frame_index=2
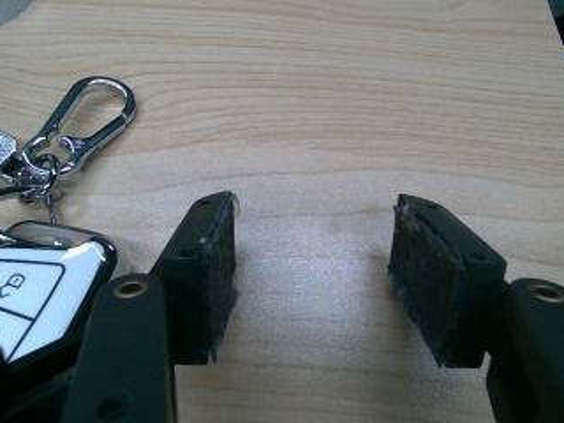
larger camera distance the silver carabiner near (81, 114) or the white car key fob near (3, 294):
the silver carabiner
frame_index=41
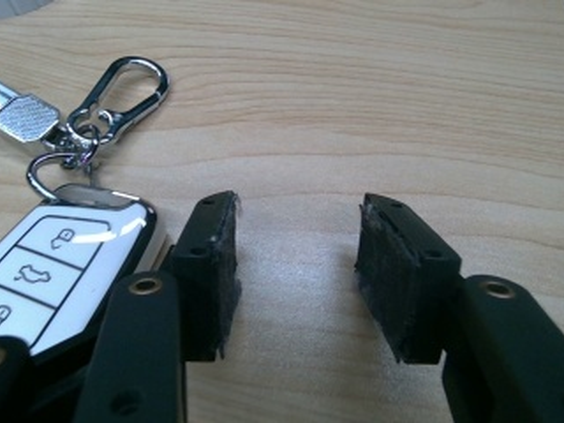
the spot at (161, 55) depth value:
155mm
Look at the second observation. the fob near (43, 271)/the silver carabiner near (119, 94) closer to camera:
the fob
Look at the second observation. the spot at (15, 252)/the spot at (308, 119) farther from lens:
the spot at (308, 119)
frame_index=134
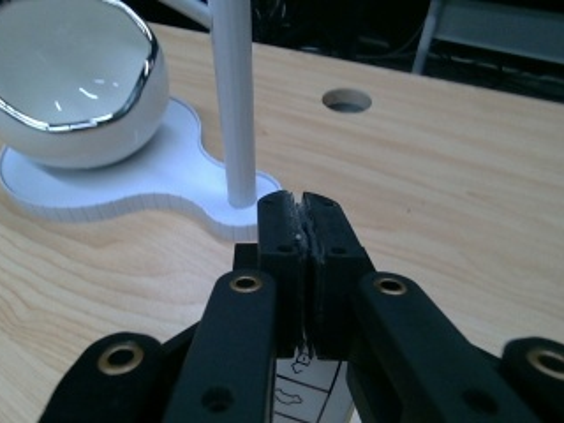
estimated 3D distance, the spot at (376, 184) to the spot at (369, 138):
61mm
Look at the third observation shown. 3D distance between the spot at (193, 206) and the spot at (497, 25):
1488mm
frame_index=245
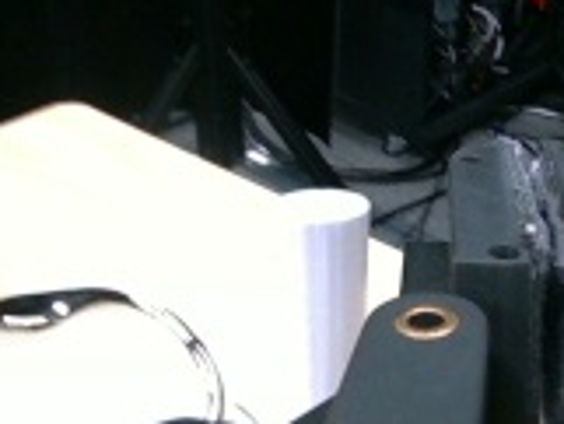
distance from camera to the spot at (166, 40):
1646mm
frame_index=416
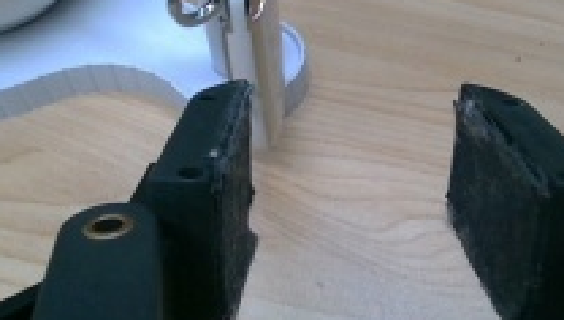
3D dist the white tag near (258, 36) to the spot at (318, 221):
68mm
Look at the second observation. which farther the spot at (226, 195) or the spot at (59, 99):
the spot at (59, 99)
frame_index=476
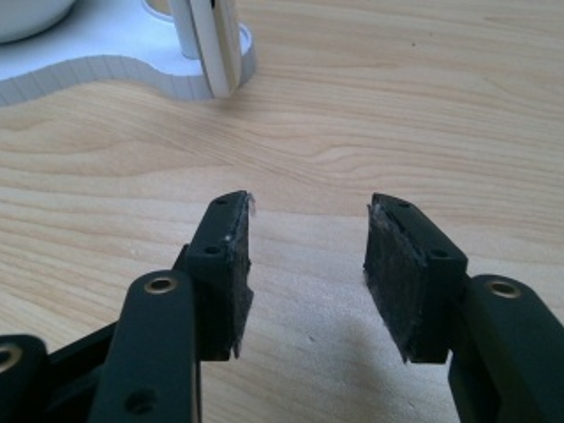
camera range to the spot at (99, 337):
67mm
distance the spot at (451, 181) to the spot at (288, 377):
101mm
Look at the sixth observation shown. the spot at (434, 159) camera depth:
165mm
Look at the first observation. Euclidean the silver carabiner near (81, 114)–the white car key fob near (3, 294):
76mm
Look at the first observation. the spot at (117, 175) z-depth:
125mm
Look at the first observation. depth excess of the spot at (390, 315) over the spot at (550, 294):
39mm
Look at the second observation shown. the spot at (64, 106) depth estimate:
138mm
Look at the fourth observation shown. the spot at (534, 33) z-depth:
1928mm
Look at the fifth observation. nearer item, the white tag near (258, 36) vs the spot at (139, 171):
the white tag near (258, 36)
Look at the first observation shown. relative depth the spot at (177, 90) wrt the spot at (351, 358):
47mm
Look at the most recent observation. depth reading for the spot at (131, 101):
206mm
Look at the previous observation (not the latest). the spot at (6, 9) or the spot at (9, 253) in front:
the spot at (9, 253)
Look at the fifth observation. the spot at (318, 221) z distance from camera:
208mm
